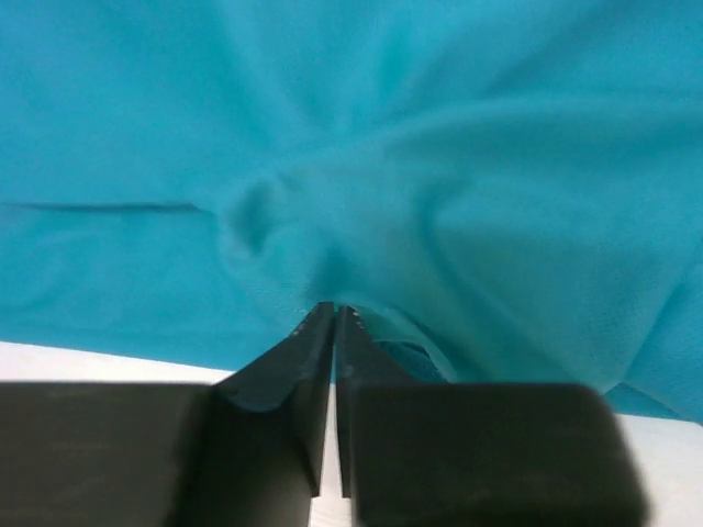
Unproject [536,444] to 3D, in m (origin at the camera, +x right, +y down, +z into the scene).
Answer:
(0.014, 0.013, 0.032)

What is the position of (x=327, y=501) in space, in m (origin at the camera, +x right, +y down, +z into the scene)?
(-0.011, 0.106, 0.197)

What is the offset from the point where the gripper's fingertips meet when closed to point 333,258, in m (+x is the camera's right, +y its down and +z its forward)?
(0.000, -0.021, 0.008)

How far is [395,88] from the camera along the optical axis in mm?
141

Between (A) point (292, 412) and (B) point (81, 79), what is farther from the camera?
(B) point (81, 79)

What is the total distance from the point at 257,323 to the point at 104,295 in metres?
0.076

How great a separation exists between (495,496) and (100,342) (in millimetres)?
216

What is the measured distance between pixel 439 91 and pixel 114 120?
0.129m

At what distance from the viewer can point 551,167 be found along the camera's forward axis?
137 mm

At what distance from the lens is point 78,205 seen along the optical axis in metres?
0.184

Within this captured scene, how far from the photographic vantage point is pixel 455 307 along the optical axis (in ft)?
0.503

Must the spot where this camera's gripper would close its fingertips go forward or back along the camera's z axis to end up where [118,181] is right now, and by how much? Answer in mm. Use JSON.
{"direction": "forward", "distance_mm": 25}

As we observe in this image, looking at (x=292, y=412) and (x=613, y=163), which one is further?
(x=613, y=163)

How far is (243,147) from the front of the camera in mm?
161

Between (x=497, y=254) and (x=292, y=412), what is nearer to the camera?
(x=292, y=412)

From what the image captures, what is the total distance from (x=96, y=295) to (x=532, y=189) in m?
0.188

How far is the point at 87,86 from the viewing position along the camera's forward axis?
0.173 metres

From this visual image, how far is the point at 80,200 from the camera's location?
18.0 cm

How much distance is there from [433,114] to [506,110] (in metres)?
0.022

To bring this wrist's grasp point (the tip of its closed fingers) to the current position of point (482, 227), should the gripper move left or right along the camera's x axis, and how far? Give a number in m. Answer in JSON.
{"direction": "right", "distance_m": 0.050}

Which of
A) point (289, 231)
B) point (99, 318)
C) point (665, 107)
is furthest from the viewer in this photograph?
point (99, 318)

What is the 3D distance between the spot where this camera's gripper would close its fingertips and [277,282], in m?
0.028

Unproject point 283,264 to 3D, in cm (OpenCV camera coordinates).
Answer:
(-2.5, -0.2, 16.1)

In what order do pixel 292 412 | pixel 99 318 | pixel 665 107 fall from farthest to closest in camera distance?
pixel 99 318
pixel 665 107
pixel 292 412

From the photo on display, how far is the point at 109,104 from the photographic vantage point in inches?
6.78

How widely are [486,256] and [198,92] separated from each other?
12.3 centimetres

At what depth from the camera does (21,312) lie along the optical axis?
0.206 m
